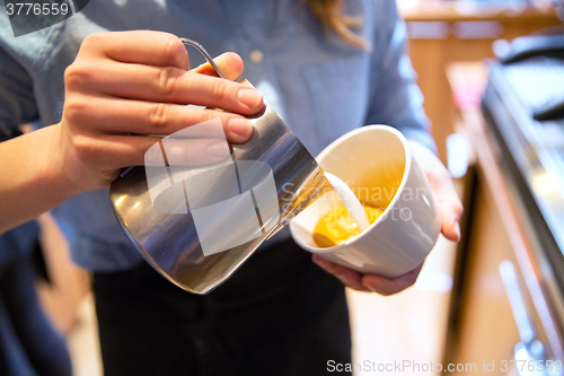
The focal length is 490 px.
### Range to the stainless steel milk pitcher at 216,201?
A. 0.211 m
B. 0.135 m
A

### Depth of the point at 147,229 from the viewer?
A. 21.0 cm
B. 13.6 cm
A

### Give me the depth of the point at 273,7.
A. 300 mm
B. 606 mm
A

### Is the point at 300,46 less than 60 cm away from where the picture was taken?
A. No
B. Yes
B

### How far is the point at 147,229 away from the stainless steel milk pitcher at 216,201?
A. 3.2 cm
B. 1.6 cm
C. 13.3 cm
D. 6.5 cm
A

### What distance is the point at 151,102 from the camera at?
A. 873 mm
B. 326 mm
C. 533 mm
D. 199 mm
D

